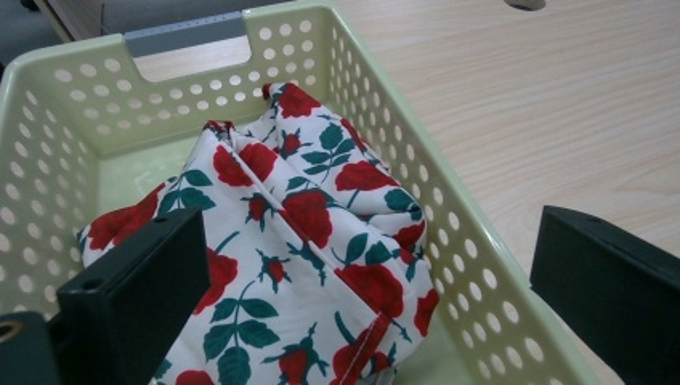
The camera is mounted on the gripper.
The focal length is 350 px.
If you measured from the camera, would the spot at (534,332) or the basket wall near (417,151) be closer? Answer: spot at (534,332)
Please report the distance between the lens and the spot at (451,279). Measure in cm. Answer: 18.0
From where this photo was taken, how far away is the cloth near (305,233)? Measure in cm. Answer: 16.8
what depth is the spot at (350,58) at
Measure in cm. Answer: 23.8
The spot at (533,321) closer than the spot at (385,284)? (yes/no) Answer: yes
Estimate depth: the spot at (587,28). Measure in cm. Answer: 37.9
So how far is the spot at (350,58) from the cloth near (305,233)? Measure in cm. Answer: 13.4
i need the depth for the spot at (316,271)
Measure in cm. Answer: 15.0
